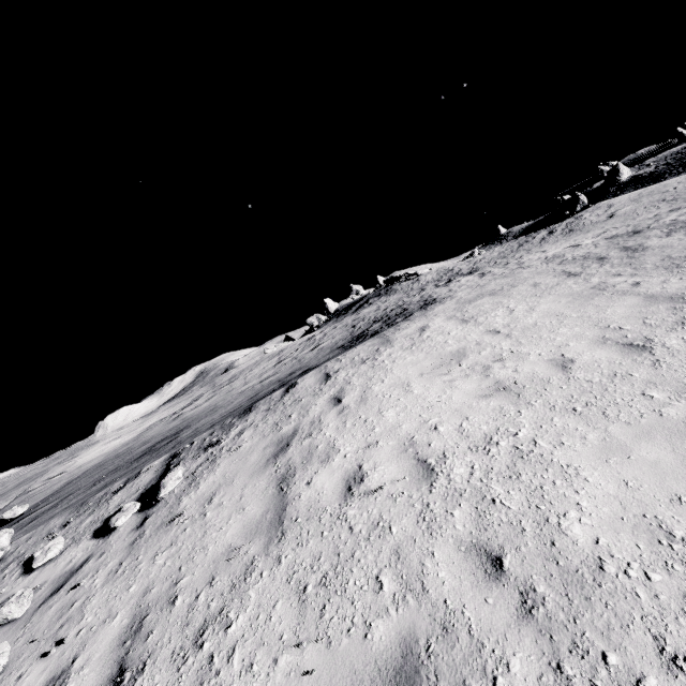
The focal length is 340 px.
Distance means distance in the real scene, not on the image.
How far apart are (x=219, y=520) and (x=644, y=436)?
18.9 feet

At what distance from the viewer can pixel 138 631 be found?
4090mm

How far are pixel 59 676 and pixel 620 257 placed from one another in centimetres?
1528

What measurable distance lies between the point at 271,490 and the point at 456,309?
8.08 m

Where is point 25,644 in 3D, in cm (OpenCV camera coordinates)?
(-435, 413, 470)

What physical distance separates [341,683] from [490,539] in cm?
181

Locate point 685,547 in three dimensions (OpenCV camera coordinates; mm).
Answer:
(2787, 1662, 2791)

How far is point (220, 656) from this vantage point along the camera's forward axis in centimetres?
343

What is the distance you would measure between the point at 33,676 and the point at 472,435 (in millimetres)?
6269

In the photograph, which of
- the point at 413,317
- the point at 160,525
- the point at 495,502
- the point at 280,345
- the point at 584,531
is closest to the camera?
the point at 584,531

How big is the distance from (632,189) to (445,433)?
58299 mm

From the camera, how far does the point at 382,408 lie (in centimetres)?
625

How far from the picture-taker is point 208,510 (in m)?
5.62

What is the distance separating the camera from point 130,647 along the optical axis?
3947 millimetres

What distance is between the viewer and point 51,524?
741 centimetres

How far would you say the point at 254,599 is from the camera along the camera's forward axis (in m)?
3.84

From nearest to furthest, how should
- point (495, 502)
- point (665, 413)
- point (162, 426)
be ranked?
1. point (495, 502)
2. point (665, 413)
3. point (162, 426)

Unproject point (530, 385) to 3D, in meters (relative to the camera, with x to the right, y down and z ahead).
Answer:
(3.08, 0.70, 5.64)

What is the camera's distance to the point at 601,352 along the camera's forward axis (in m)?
5.79

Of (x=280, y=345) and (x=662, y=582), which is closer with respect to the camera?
(x=662, y=582)

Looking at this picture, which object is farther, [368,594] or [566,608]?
[368,594]

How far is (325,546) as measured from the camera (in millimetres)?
4105

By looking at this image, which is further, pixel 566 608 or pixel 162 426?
pixel 162 426
